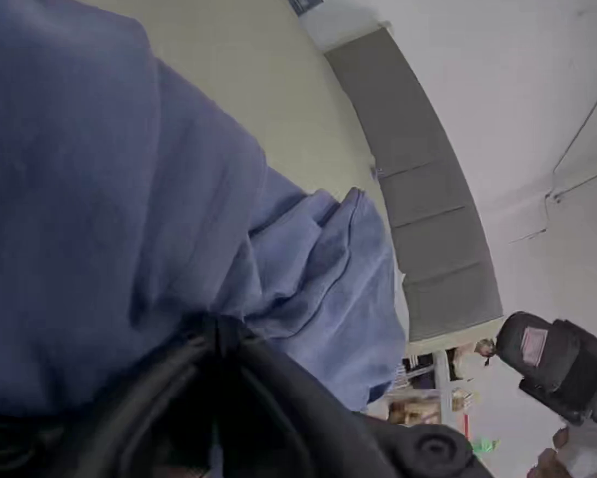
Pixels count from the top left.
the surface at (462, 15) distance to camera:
112 centimeters
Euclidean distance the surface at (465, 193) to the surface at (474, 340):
41 centimeters
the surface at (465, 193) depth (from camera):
85 centimeters
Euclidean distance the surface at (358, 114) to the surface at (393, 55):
31 centimeters
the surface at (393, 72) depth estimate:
101 centimeters
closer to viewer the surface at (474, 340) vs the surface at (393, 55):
the surface at (474, 340)
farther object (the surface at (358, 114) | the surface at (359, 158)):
the surface at (358, 114)
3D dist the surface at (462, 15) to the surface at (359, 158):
113 centimeters
